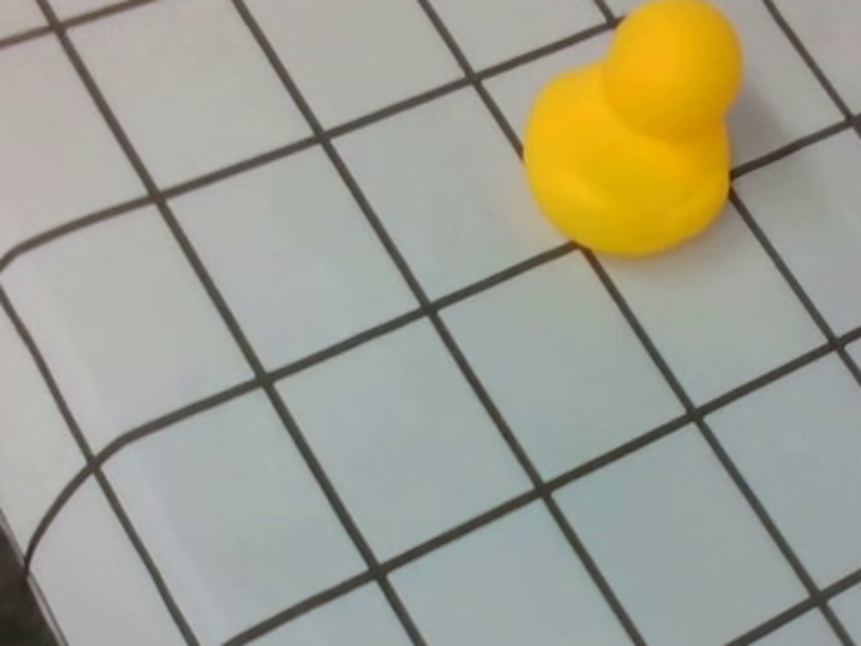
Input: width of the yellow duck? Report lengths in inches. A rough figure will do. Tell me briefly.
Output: 2 inches, roughly.
